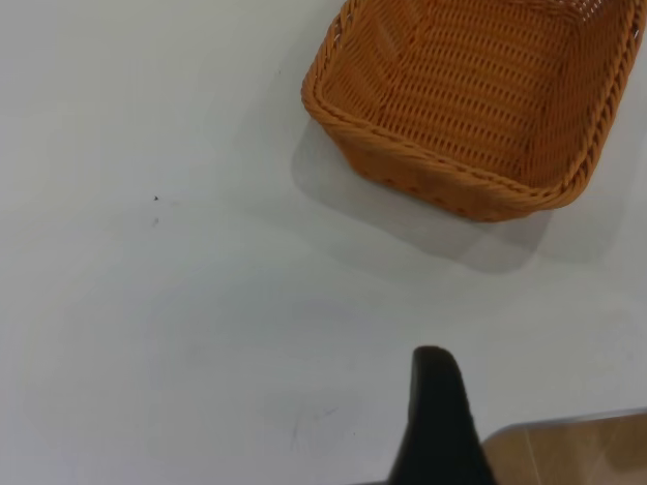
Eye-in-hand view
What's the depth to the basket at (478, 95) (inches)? 20.8 in
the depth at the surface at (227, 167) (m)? 0.516 m
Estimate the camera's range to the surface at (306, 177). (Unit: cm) 51.1 cm
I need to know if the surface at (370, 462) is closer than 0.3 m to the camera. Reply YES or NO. NO
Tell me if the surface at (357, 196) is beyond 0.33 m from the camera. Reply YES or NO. YES
